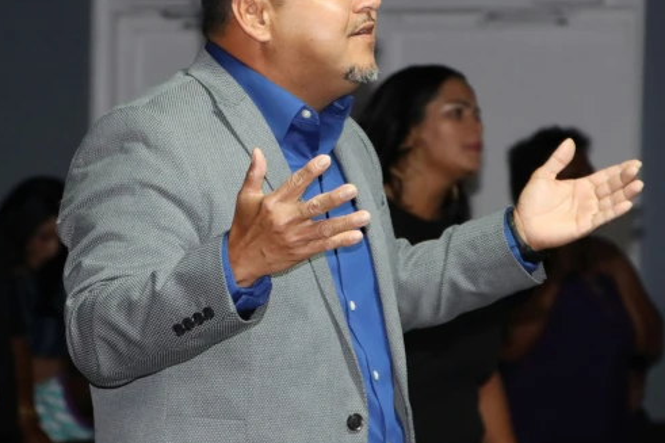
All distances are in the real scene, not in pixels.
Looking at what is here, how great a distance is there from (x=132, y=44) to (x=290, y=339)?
915 centimetres

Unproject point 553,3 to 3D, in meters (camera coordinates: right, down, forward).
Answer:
(0.87, -0.86, 12.18)

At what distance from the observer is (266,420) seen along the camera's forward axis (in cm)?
383

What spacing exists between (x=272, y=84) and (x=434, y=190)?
8.94 ft

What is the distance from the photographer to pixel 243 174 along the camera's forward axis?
4.01 metres

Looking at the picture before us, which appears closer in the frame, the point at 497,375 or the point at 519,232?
the point at 519,232

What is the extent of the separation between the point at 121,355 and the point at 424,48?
8.82 metres

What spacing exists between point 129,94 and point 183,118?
8.95 metres

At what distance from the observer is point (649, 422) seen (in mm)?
11185

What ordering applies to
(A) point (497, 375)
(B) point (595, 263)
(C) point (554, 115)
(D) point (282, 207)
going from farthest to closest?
(C) point (554, 115) → (B) point (595, 263) → (A) point (497, 375) → (D) point (282, 207)

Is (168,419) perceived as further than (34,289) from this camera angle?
No

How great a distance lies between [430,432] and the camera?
21.3 ft

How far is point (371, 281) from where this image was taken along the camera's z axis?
4.26 metres

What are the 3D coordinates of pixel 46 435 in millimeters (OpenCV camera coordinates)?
(-823, 617, 8862)

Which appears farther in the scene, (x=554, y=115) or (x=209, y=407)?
(x=554, y=115)

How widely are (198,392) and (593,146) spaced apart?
8.29 m

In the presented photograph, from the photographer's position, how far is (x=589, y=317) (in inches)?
365

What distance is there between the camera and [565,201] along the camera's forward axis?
4307 mm

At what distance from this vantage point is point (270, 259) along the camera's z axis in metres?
3.53

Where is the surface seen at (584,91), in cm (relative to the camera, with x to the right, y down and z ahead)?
(99, -51, 1212)

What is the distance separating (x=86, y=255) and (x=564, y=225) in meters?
0.76

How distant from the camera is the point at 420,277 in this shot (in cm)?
450

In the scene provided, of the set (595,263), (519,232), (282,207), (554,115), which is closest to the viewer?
(282,207)
